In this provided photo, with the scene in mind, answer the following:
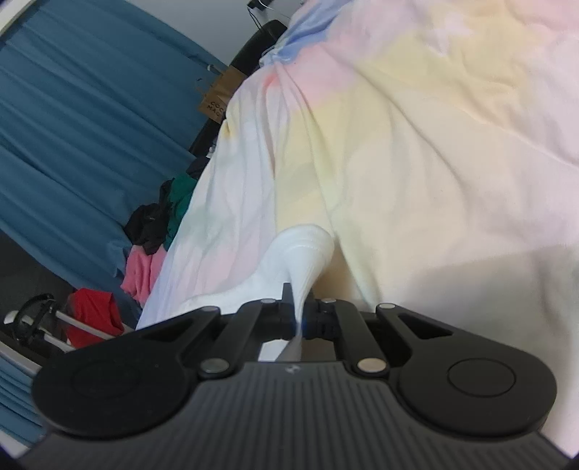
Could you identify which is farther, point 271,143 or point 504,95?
point 271,143

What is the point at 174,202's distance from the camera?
1.084 meters

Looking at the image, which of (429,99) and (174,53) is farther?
(174,53)

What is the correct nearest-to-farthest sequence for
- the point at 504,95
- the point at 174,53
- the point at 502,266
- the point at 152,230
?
the point at 502,266
the point at 504,95
the point at 152,230
the point at 174,53

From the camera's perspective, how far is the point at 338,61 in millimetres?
332

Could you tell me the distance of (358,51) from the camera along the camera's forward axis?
0.306 metres

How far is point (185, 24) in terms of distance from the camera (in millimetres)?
1257

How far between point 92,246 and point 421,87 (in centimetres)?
157.4

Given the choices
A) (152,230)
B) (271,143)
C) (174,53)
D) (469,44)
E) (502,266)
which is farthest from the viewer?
(174,53)

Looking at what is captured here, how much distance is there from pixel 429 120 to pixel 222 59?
1.823 metres

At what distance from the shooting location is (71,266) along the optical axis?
107.1 centimetres

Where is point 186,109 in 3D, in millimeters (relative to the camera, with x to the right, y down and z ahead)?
(-676, -739, 1465)

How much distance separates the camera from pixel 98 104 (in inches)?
44.03

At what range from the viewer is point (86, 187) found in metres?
1.149

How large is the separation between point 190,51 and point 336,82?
1661 millimetres

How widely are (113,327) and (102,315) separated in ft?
0.265

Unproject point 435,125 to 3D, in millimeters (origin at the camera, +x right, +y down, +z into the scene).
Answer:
(102, -75, 167)

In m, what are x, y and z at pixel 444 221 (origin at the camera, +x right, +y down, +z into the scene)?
(0.087, -0.004, 0.140)

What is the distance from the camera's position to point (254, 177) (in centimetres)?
34.0

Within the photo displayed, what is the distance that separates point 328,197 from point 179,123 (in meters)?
1.553

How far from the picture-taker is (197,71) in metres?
1.479

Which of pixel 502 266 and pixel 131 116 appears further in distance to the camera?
pixel 131 116

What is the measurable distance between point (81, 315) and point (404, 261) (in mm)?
1331
